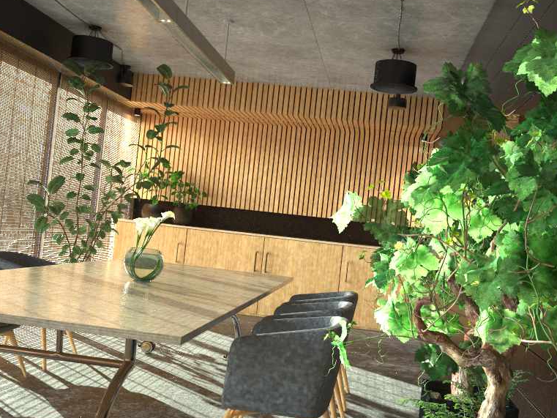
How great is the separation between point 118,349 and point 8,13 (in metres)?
3.56

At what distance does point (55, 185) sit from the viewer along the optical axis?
25.5 ft

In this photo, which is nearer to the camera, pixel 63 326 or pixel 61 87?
pixel 63 326

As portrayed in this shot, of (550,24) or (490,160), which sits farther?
(550,24)

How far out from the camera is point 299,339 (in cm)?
352

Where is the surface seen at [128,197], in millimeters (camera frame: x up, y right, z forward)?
(150, -1942, 8514)

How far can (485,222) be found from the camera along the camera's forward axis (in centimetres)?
143

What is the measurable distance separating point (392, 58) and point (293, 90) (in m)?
2.43

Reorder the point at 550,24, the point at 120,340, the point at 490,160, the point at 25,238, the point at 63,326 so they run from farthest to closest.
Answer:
1. the point at 25,238
2. the point at 120,340
3. the point at 550,24
4. the point at 63,326
5. the point at 490,160

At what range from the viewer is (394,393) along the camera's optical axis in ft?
19.7

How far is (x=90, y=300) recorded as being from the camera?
3.66 metres

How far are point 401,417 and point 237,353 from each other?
7.43 ft

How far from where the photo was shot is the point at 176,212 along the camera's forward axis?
10.4 meters

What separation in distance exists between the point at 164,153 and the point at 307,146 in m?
2.40

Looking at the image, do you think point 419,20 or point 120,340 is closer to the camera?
point 419,20

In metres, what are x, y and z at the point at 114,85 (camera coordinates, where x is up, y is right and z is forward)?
(1.74, -2.31, 9.32)

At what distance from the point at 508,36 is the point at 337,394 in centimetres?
291

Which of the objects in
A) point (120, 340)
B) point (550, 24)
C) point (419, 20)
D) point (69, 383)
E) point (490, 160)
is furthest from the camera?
point (120, 340)

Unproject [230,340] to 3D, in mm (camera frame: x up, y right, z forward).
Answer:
(-1591, -576, 7875)

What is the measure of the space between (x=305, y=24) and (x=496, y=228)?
5.50m

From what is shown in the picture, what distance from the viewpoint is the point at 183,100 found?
32.1ft

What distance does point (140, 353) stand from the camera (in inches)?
262

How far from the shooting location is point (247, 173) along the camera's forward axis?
1077cm
